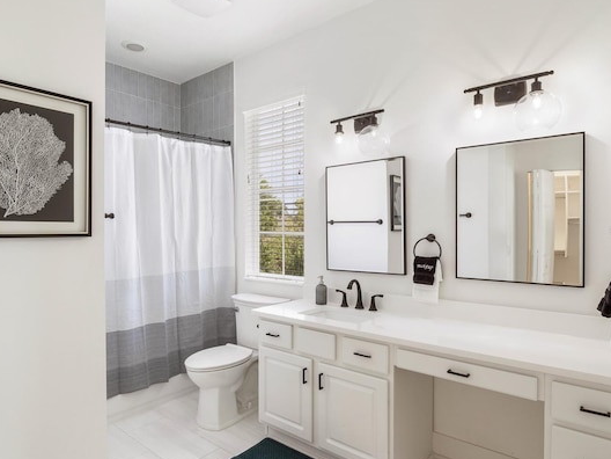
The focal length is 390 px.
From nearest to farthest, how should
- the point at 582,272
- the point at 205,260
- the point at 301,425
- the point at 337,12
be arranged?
the point at 582,272 < the point at 301,425 < the point at 337,12 < the point at 205,260

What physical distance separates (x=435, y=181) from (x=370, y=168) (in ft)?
1.41

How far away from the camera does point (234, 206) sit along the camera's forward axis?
3471 millimetres

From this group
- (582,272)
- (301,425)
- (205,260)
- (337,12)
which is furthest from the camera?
(205,260)

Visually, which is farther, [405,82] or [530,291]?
[405,82]

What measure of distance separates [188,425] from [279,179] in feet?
6.45

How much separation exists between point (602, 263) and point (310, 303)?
1.67m

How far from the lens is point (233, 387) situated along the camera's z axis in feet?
8.93

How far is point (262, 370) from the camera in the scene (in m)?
2.52

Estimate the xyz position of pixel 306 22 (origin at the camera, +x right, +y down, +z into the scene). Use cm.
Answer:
(0, -149, 284)

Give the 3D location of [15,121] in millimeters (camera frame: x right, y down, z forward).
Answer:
(-987, -368, 1273)

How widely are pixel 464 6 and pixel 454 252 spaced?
1.39 m

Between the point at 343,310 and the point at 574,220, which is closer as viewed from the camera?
the point at 574,220

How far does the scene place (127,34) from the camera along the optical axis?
286 centimetres

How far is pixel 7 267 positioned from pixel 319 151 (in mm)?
2083

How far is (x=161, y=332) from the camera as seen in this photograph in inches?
116

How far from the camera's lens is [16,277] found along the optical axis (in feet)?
4.22

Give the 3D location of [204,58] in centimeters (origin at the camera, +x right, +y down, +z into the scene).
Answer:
(-88, -148, 336)

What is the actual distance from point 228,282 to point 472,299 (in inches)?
78.3

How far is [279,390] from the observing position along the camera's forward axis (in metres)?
2.42

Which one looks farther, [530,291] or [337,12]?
[337,12]

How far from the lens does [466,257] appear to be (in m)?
2.28

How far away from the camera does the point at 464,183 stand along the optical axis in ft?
7.45
